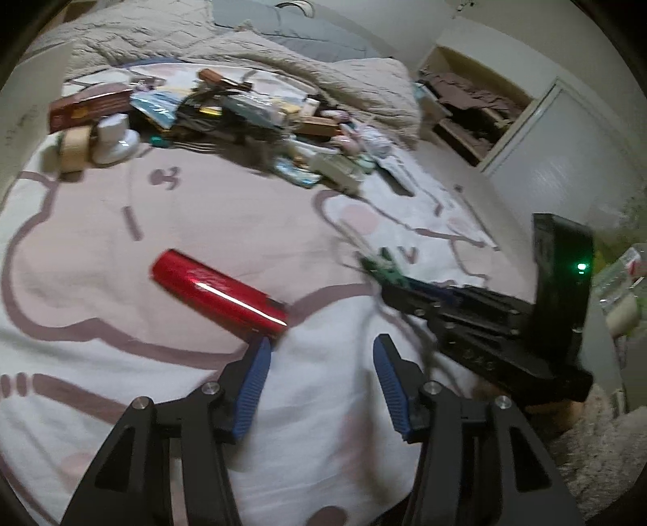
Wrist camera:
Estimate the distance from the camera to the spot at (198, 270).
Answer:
121 mm
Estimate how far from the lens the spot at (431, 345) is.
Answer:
169 mm
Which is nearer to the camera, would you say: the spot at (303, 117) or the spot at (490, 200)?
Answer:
the spot at (303, 117)
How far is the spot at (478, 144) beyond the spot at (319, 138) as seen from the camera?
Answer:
811 mm
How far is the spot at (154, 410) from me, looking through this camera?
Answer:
62 mm
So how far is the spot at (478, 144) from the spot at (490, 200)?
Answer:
611 mm
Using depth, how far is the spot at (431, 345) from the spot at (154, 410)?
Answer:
177 mm
